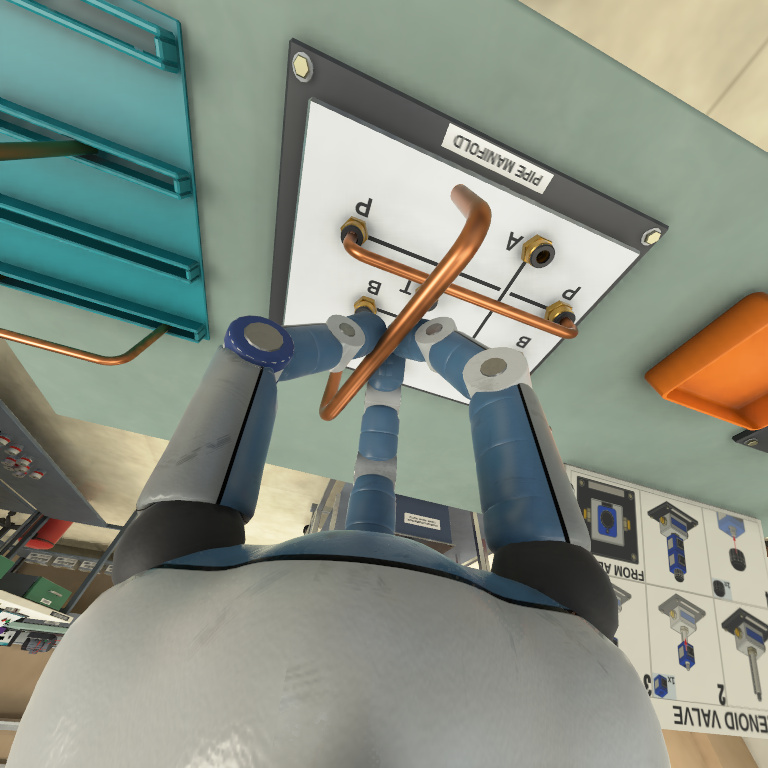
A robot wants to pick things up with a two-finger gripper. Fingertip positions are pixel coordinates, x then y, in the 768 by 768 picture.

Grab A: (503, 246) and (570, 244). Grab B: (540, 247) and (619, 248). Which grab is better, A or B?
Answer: A

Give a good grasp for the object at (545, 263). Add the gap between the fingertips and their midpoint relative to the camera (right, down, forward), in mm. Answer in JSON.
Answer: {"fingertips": [[521, 232], [549, 266]], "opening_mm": 37, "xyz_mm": [112, -98, 206]}

